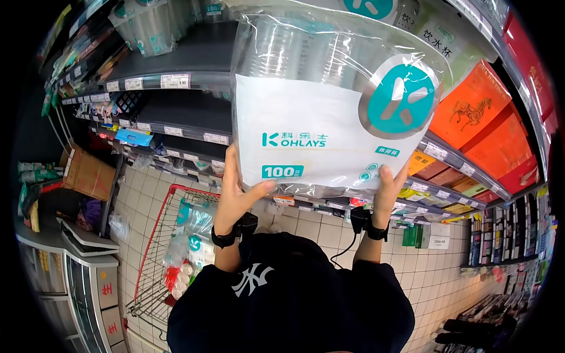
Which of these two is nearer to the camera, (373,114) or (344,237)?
(373,114)

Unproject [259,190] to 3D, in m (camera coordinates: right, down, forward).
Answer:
(-0.038, 0.023, 0.247)

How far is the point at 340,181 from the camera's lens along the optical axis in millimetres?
260

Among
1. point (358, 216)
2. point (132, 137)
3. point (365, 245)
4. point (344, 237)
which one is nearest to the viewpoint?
point (358, 216)

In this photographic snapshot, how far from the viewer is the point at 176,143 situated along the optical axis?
81.2cm

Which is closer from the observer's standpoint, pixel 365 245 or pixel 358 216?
pixel 358 216

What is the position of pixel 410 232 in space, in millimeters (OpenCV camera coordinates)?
(1256, 594, 1447)

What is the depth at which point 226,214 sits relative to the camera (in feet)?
0.900

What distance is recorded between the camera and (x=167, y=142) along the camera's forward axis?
0.804 metres

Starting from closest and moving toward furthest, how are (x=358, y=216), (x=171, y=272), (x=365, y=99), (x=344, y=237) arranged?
(x=365, y=99) → (x=358, y=216) → (x=171, y=272) → (x=344, y=237)

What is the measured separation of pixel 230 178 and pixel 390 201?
0.880 ft

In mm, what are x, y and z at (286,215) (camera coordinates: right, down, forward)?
(-2, 356, 1512)

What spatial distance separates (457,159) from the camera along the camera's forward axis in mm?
361

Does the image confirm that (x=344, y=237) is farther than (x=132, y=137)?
Yes

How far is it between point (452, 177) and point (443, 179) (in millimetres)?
53

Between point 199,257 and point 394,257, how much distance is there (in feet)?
5.824

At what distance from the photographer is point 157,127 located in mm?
583

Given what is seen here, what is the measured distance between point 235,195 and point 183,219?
28.37 inches

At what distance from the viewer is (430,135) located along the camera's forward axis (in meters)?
0.353

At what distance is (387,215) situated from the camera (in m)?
0.299

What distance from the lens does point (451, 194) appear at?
59.3cm

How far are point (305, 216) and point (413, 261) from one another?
140.2 centimetres

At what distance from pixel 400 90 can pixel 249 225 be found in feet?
1.049
